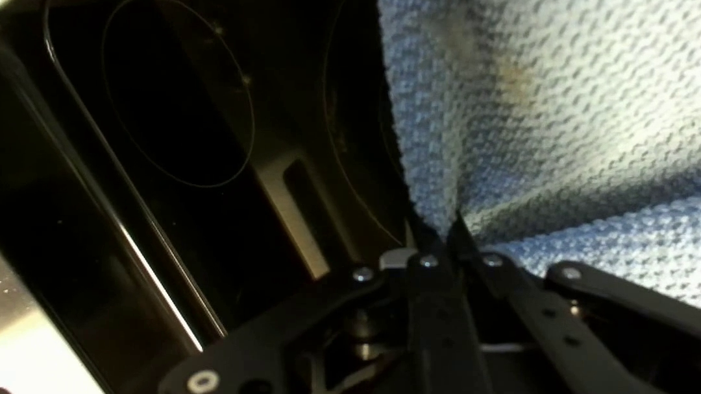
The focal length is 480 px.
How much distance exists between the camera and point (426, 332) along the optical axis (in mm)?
93

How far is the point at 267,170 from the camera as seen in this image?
547 mm

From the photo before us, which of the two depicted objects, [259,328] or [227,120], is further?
[227,120]

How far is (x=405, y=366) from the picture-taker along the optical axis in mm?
93

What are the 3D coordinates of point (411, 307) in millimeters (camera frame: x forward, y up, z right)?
(103, -24, 13)

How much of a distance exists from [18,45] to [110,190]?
13.5 centimetres

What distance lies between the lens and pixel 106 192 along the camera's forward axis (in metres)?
0.432

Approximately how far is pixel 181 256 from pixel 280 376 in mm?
418

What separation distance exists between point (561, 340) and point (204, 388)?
6.7 cm

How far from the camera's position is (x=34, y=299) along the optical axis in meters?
0.343

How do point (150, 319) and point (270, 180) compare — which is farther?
point (270, 180)

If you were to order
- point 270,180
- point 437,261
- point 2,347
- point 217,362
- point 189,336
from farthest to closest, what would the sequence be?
point 270,180 > point 189,336 > point 2,347 > point 437,261 > point 217,362

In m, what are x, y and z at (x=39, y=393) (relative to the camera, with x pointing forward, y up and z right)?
(0.339, -0.140, -0.221)

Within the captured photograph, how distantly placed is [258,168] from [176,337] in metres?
0.197

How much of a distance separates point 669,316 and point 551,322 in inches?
1.20

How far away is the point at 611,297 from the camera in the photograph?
0.112 meters

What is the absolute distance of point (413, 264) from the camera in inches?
5.07

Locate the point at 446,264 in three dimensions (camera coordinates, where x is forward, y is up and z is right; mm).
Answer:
(130, -19, 26)

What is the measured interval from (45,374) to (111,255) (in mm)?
114

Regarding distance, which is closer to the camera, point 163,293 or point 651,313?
point 651,313

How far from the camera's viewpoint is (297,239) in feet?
1.878

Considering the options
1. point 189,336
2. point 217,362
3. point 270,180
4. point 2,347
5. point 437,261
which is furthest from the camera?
point 270,180

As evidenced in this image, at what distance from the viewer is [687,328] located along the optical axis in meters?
0.100
